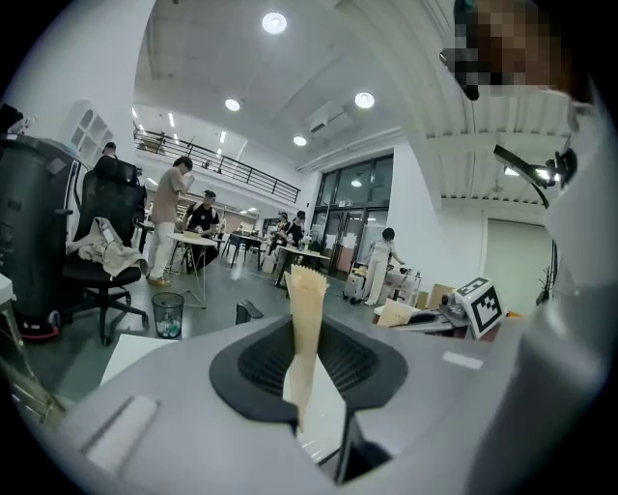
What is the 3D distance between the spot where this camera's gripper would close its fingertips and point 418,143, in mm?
2259

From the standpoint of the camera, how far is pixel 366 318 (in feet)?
6.646

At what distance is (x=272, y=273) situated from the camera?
3467 mm

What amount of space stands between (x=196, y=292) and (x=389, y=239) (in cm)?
333.9

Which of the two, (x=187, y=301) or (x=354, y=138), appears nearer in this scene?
(x=187, y=301)

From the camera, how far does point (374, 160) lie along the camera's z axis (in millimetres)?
4432

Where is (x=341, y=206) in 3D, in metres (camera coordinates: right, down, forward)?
(1.324, -1.504, 5.236)

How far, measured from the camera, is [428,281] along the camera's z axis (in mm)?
2621

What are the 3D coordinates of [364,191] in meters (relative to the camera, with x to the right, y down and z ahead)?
(2.031, -1.899, 4.670)

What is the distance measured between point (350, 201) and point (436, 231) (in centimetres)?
306.4

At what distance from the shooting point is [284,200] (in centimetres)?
645.0

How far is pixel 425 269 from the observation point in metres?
2.710

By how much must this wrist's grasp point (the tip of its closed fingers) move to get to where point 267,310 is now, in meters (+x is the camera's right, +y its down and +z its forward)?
(-0.455, 0.707, 1.514)

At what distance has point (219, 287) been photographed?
1.838m

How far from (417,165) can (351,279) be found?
11.400 feet

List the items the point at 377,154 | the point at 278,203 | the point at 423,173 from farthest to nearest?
the point at 278,203, the point at 377,154, the point at 423,173

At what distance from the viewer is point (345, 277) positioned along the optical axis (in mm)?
4726

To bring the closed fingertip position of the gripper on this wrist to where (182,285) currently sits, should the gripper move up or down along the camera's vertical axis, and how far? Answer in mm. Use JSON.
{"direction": "down", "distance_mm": 433}

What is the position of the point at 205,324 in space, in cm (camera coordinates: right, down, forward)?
(-85.8, 66.4, 101.8)

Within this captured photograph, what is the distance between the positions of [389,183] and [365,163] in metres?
1.400

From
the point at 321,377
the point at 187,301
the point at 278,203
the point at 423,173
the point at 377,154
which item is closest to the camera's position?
the point at 321,377

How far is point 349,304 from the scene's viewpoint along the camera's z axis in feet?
8.314

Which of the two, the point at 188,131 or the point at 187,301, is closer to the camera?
the point at 187,301

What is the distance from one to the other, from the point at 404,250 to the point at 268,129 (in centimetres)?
664.9

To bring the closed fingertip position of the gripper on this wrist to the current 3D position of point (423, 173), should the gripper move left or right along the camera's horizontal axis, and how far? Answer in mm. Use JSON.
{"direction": "right", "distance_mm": 1828}

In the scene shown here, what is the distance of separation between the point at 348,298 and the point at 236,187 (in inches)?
219.73

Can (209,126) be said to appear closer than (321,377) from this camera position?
No
